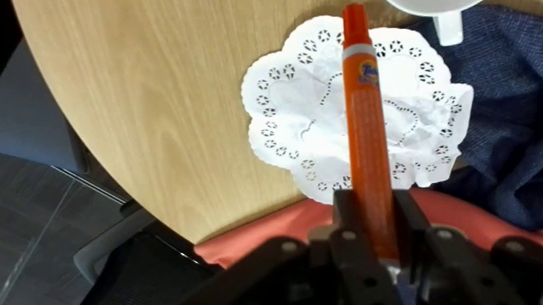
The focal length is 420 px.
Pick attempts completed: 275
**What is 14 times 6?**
It's 84

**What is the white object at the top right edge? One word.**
Cup

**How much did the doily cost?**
I can't tell its price from the photo.

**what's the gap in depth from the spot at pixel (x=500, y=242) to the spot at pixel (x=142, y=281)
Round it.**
Roughly 0.82 m.

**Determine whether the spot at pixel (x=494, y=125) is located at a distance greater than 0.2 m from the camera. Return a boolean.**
True

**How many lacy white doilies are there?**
There is one lacy white doily.

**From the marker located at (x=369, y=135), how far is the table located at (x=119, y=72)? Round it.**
Roughly 0.33 m.

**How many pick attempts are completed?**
275 pick attempts

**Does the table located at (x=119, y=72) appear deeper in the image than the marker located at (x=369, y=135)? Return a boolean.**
True

